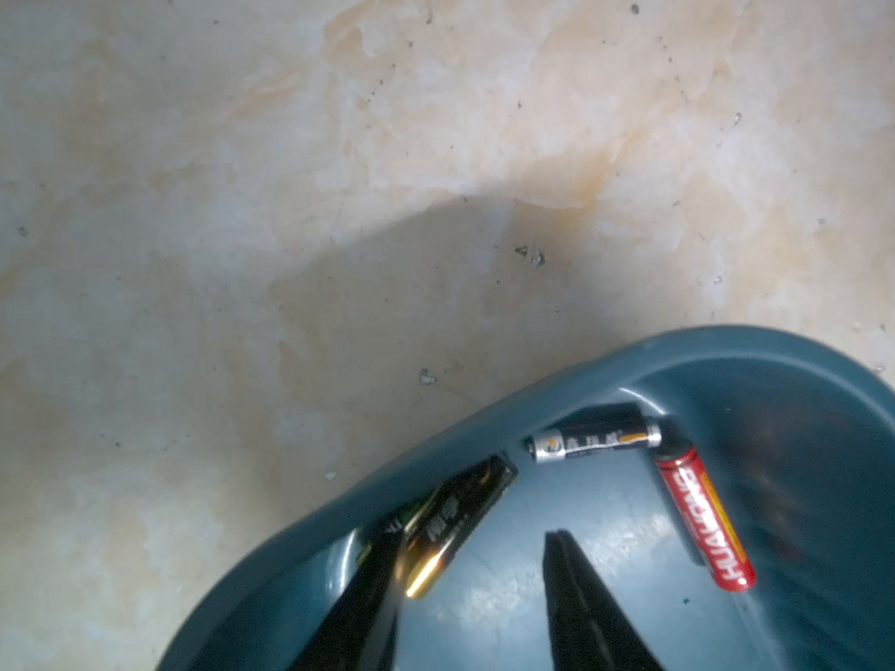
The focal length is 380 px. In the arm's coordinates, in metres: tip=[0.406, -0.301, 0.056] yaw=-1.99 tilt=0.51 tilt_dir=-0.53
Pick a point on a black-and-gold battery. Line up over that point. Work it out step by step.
Black-and-gold battery: at (454, 523)
Spot straight below the gripper: (483, 510)
Gap right in the picture ≈ -0.008 m
Gap up in the picture ≈ -0.004 m
Picture right, in the arm's axes = (cos(yaw), sin(yaw)) = (cos(-1.99), sin(-1.99)) = (-0.407, -0.913)
Picture up, in the arm's axes = (-sin(yaw), cos(yaw)) = (0.913, -0.407)
Move = gap right × picture right + gap up × picture up = -0.008 × (-0.407, -0.913) + (-0.004) × (0.913, -0.407) = (0.000, 0.009) m
Goal = tip + move = (0.406, -0.301) + (0.000, 0.009) = (0.406, -0.292) m
Length of the move = √(0.000² + 0.009²) = 0.009 m
Lined up already (within 0.02 m)? 0.009 < 0.02, so yes
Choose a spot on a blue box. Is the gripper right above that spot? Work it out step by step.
Blue box: at (804, 371)
Spot straight below the gripper: (483, 510)
Gap right in the picture ≈ 0.058 m
Gap up in the picture ≈ 0.042 m
Picture right, in the arm's axes = (cos(yaw), sin(yaw)) = (cos(-1.99), sin(-1.99)) = (-0.407, -0.913)
Picture up, in the arm's axes = (-sin(yaw), cos(yaw)) = (0.913, -0.407)
Move = gap right × picture right + gap up × picture up = 0.058 × (-0.407, -0.913) + 0.042 × (0.913, -0.407) = (0.015, -0.070) m
Goal = tip + move = (0.406, -0.301) + (0.015, -0.070) = (0.421, -0.371) m
Length of the move = √(0.015² + (-0.070)²) = 0.072 m
Lined up (within 0.02 m)? 0.072 ≥ 0.02, so no
